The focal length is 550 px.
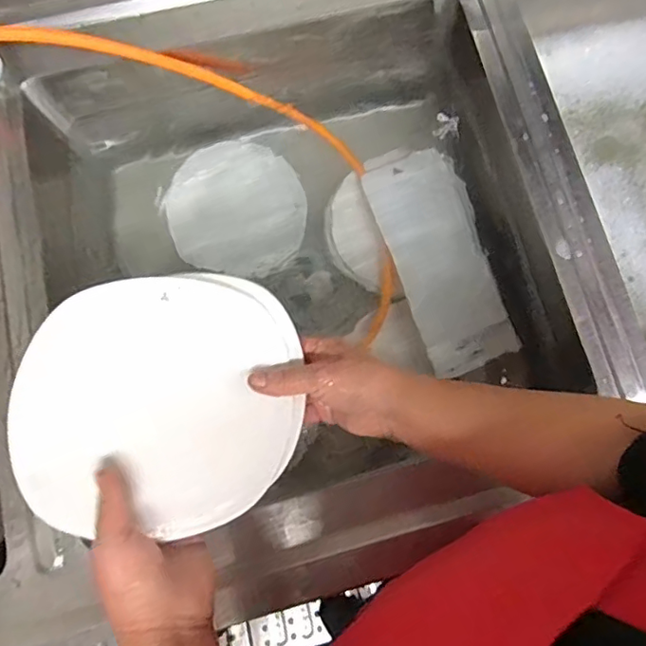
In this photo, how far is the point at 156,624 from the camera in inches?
14.33

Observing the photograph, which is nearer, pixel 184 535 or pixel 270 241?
pixel 184 535

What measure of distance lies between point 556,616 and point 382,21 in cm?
65.8

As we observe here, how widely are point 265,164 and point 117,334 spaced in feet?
1.130

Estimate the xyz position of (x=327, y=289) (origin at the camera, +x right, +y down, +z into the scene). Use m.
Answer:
(0.010, -0.044, 0.704)

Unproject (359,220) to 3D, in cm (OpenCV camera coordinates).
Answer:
(5.1, -13.7, 72.4)

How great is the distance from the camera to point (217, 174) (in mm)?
681

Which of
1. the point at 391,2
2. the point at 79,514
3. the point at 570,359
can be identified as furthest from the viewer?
the point at 391,2

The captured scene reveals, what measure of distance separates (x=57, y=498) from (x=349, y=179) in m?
0.517

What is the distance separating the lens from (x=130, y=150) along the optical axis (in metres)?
0.738

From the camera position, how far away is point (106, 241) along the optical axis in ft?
2.386

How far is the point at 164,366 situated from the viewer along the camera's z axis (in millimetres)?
452

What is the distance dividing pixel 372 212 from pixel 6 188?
406mm

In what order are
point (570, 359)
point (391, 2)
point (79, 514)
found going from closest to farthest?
point (79, 514), point (570, 359), point (391, 2)

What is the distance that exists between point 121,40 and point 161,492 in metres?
0.509

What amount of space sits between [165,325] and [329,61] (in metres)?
0.415

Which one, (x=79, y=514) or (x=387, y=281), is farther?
(x=387, y=281)

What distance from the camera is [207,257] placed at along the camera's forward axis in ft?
2.343

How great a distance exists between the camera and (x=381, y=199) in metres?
0.719

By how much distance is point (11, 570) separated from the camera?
52.4cm

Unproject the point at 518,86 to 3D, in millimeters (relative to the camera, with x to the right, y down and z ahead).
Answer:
(217, -262, 574)

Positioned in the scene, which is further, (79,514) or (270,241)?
(270,241)

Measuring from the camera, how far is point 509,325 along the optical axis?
0.659m
